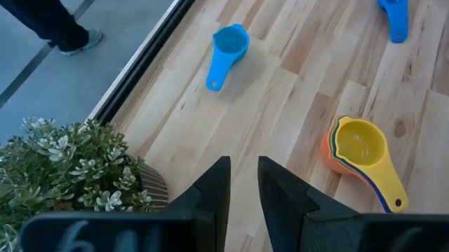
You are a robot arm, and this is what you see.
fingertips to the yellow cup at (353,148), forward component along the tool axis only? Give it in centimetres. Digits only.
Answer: 23
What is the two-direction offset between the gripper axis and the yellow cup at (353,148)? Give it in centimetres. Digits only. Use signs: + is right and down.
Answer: (+19, +9)
